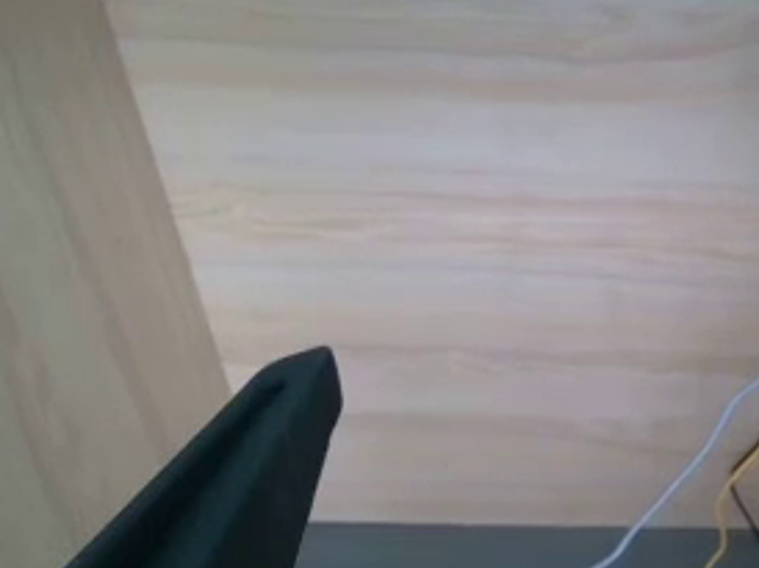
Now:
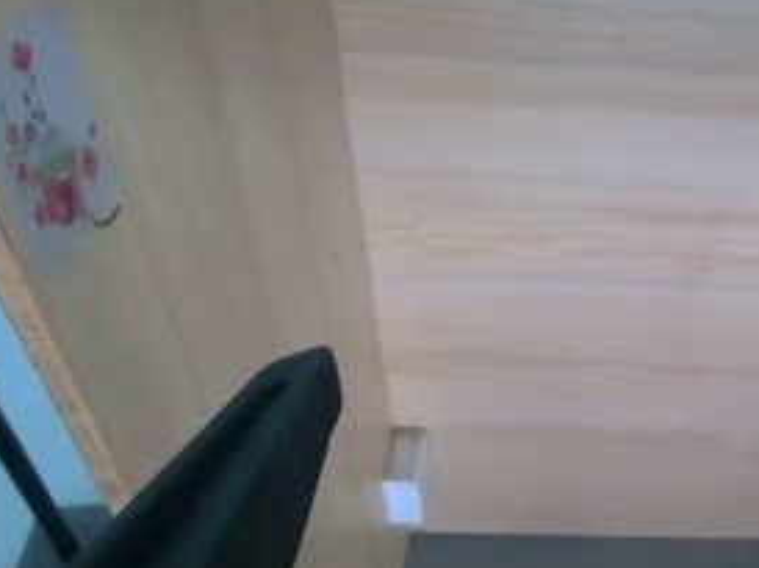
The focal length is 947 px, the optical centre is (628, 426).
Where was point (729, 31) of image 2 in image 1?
[501, 14]
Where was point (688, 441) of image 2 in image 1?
[535, 428]
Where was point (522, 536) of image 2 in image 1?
[386, 523]
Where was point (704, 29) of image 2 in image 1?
[476, 11]
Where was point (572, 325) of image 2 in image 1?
[397, 310]
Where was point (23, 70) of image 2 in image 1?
out of view
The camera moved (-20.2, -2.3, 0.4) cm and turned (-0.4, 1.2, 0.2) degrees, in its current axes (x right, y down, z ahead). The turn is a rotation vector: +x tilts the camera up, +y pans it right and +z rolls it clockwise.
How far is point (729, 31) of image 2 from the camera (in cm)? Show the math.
Same point in image 1: (501, 14)
Lens distortion: small
With the camera's turn undone = (501, 14) rotated by (0.4, -1.2, -0.2) degrees = (479, 5)
Disparity in x = 479 − 729 = -250 px
Pixels from centre = 479 − 628 = -149 px
Depth = (focal length × move right − pixels from centre × move ahead) ÷ disparity = (947 × (-20.2) − (-149) × 0.4) ÷ (-250) = (-19129.4 − (-59.6)) ÷ (-250) = -19069.8 ÷ (-250) = 76.3 cm
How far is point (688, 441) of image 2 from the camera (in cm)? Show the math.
Same point in image 1: (535, 428)
Lens distortion: small
With the camera's turn undone = (535, 428) rotated by (0.4, -1.2, -0.2) degrees = (515, 422)
Disparity in x = 515 − 688 = -173 px
Pixels from centre = 515 − 628 = -113 px
Depth = (focal length × move right − pixels from centre × move ahead) ÷ disparity = (947 × (-20.2) − (-113) × 0.4) ÷ (-173) = (-19129.4 − (-45.2)) ÷ (-173) = -19084.2 ÷ (-173) = 110.3 cm
